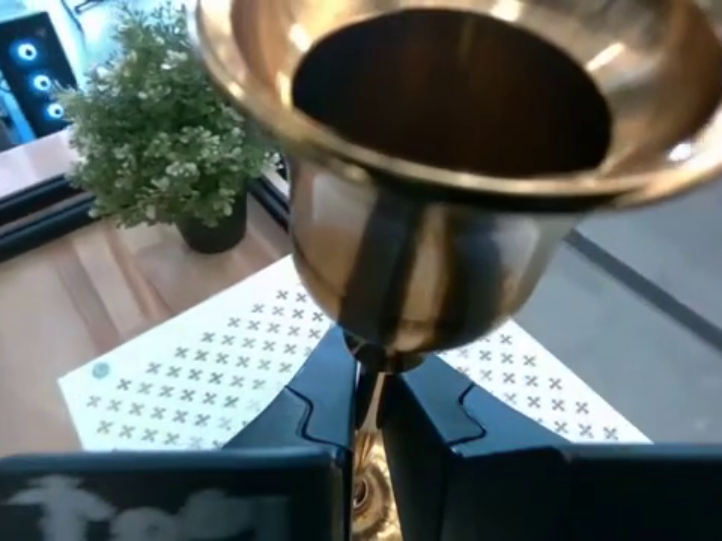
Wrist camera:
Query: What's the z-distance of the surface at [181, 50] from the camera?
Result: Maybe 32.0 cm.
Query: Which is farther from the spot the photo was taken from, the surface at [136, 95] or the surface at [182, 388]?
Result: The surface at [136, 95] is the more distant one.
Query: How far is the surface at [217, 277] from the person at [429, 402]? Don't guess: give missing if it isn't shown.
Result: missing
